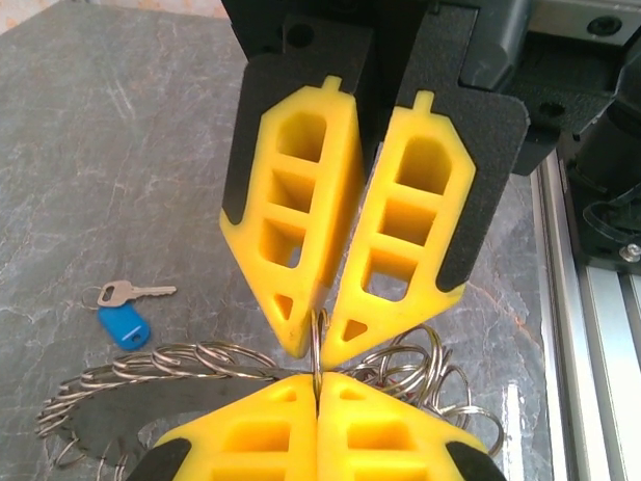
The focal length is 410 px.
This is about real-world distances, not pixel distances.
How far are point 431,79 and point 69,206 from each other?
0.360 meters

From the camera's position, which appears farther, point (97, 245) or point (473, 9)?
point (97, 245)

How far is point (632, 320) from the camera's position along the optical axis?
0.283m

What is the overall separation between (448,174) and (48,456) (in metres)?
0.264

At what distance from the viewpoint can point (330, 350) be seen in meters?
0.093

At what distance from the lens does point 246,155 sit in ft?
0.305

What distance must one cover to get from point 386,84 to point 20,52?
63.0cm

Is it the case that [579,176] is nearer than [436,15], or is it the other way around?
[436,15]

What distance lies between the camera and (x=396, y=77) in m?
0.107

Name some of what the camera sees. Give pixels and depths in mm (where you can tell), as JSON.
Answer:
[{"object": "counter", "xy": [109, 150], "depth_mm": 399}, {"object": "keyring", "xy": [192, 364]}, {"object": "blue-tagged key", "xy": [123, 324], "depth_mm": 271}]

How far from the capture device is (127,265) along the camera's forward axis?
1.013ft

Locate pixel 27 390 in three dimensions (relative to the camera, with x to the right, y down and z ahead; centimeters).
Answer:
(-18.2, 9.3, 24.6)

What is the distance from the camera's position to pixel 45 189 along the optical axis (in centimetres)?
36.3

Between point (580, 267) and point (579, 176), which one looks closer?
point (580, 267)

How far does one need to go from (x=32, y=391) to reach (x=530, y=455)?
297 mm

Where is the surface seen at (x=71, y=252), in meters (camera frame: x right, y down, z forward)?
(-0.197, 0.010, 0.316)

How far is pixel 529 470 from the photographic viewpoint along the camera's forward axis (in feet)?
0.729

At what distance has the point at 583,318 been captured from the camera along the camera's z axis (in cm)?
28.5
